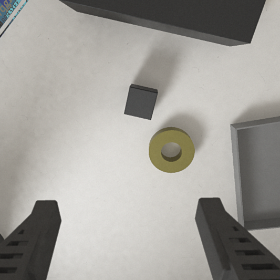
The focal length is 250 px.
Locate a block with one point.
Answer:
(140, 101)

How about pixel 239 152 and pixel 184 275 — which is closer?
pixel 239 152

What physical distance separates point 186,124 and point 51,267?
15.35 inches

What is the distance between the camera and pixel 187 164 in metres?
0.389

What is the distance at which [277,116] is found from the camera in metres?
0.379

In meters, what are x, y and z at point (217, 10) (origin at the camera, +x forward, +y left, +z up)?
(0.271, -0.083, 0.139)

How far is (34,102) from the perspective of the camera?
1.271 feet

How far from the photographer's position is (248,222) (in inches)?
16.91

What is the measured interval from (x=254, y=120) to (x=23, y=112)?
361 mm

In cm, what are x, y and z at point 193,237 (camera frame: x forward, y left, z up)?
(45.4, -9.6, -17.5)

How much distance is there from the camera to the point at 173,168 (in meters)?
0.392

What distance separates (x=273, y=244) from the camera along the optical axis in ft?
1.479

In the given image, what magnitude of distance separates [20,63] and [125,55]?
0.529 feet

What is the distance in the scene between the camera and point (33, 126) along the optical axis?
400 mm

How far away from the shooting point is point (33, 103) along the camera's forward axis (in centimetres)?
38.8

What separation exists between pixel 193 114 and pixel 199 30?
135mm
